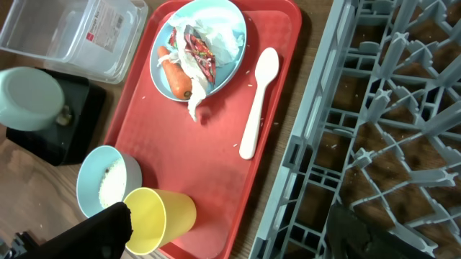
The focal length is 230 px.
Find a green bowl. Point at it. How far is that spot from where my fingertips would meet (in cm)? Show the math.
Where the fingertips would meet: at (227, 214), depth: about 9.5 cm
Green bowl: at (29, 97), depth: about 39.8 cm
Forward = object depth - fingertip depth = 39.8 - 9.5 = 30.3 cm
Right of the fingertips: about -34.2 cm
Down from the fingertips: about -8.9 cm
Distance = sqrt(forward^2 + right^2 + down^2) = sqrt(30.3^2 + (-34.2)^2 + (-8.9)^2) = 46.6 cm
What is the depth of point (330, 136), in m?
0.28
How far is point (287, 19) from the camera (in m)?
0.34
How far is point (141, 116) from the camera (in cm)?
42.8
